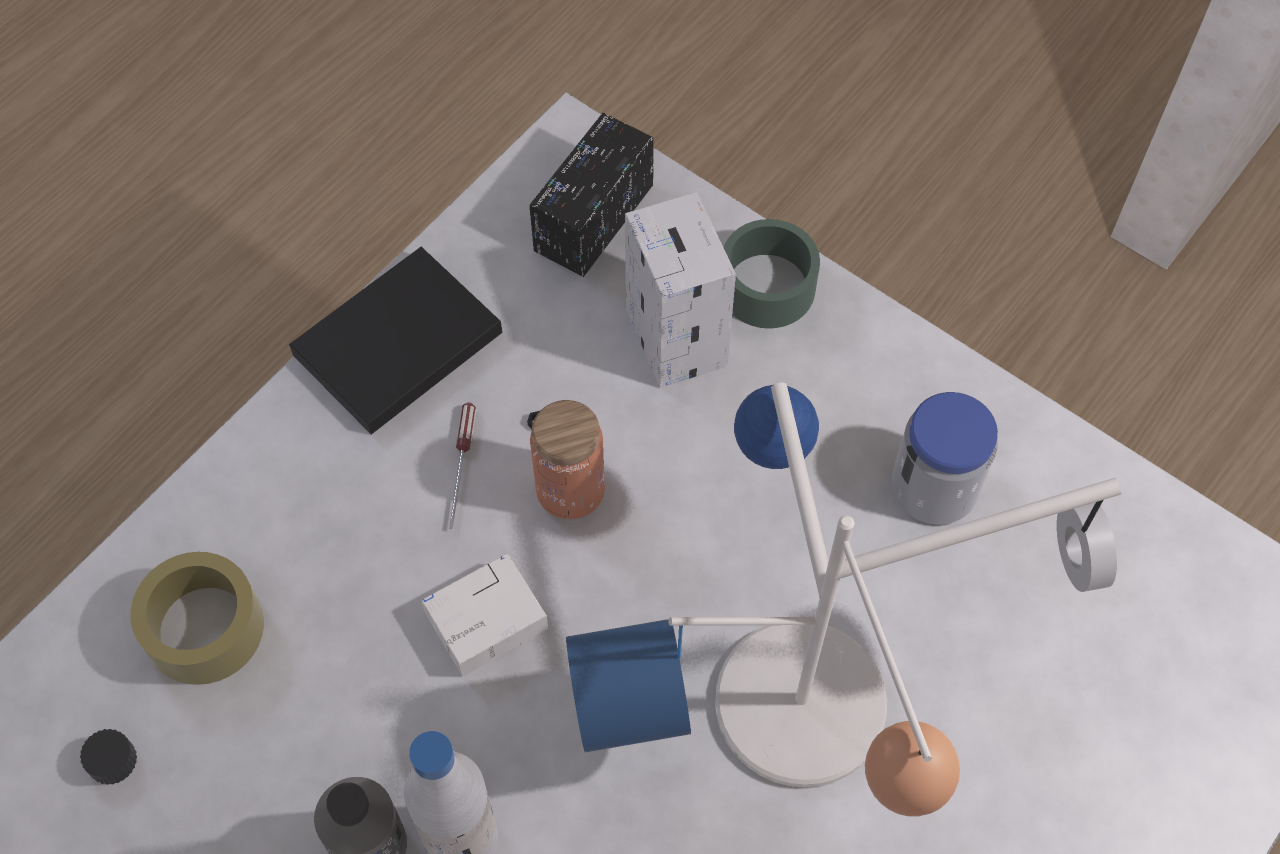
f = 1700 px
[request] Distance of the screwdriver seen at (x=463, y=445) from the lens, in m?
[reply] About 1.54 m from the camera.
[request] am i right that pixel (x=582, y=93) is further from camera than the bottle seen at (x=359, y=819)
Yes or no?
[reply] yes
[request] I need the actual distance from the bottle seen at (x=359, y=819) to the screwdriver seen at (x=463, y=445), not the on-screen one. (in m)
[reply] roughly 0.39 m
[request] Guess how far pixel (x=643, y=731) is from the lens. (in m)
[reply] The depth is 1.29 m.
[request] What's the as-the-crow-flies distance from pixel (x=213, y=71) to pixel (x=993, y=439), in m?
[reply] 1.77 m or so.
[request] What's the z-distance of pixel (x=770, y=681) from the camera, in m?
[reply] Pixel (x=770, y=681) sits about 1.43 m away.
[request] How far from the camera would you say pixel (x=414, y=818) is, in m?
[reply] About 1.25 m.
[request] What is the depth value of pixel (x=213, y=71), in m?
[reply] Close to 2.77 m.
